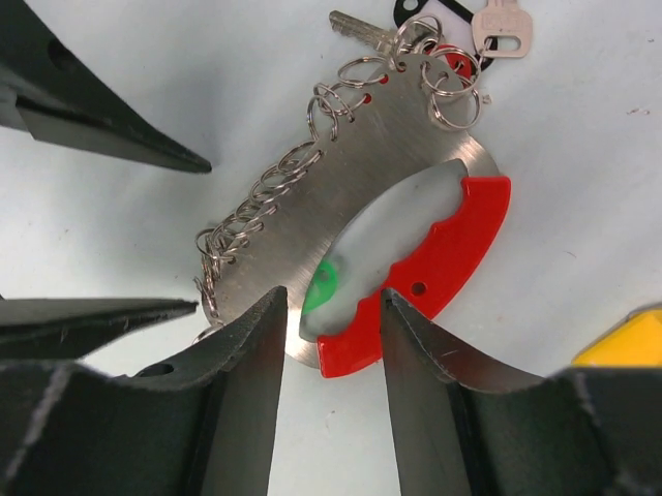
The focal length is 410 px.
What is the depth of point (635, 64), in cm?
15.9
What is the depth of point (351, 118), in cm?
18.1
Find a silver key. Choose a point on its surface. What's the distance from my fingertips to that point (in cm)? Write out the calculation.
Where the fingertips would meet: at (332, 296), depth ≈ 14.9 cm
Silver key: at (502, 20), depth ≈ 16.6 cm
Ahead = object depth − fingertip depth = 16.6 − 14.9 = 1.7 cm
Right of the fingertips ≈ 7.0 cm
Down from the fingertips ≈ -11.3 cm
Straight-line distance = √(ahead² + right² + down²) = √(1.7² + 7.0² + (-11.3)²) = 13.4 cm
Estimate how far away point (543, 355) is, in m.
0.17
